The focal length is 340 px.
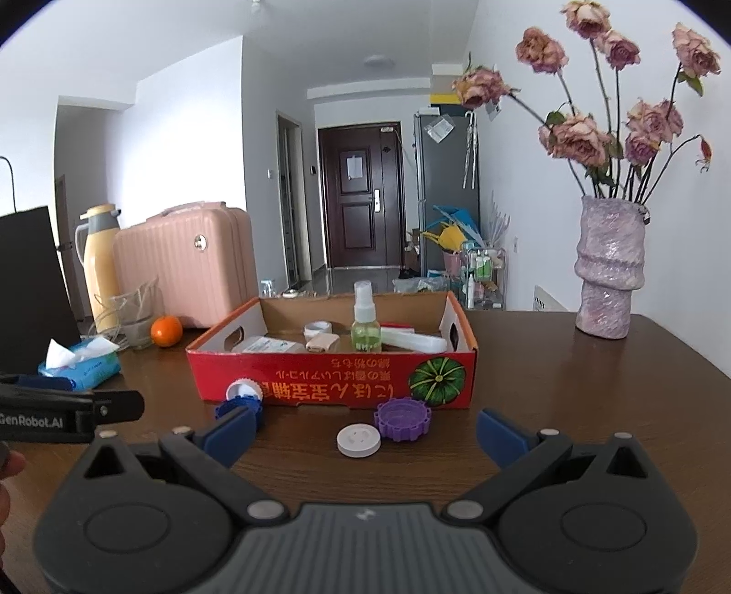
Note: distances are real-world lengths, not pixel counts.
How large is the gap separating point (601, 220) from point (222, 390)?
62.0 cm

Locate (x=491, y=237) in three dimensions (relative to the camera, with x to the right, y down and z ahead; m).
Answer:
(0.955, -0.715, 2.426)

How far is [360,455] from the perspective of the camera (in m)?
0.30

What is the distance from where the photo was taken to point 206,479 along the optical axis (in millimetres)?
63

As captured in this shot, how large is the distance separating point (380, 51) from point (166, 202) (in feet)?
9.12

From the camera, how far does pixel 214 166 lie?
256.9 cm

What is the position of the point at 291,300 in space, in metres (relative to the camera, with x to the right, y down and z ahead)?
(-0.131, -0.051, 0.575)

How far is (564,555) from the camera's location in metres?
0.04

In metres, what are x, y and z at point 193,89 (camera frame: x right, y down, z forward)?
(-1.641, -2.276, 2.296)

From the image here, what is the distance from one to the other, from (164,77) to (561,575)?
4.00 metres

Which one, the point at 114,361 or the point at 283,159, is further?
the point at 283,159

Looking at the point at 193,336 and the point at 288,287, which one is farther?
the point at 288,287

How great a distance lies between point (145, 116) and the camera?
2423 millimetres

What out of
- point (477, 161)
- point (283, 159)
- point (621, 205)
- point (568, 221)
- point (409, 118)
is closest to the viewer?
point (621, 205)

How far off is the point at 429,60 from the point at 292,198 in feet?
7.81

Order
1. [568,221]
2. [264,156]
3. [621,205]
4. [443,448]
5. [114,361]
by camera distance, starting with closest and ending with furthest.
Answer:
[443,448] < [621,205] < [114,361] < [568,221] < [264,156]

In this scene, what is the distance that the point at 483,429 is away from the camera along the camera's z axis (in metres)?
0.12

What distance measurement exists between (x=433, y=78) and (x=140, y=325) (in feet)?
12.76

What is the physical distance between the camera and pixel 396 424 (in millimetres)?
311

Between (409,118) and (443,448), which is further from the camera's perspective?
(409,118)

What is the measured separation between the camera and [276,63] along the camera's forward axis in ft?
9.25

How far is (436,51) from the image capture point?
8.370 ft

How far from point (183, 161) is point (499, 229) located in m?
2.82
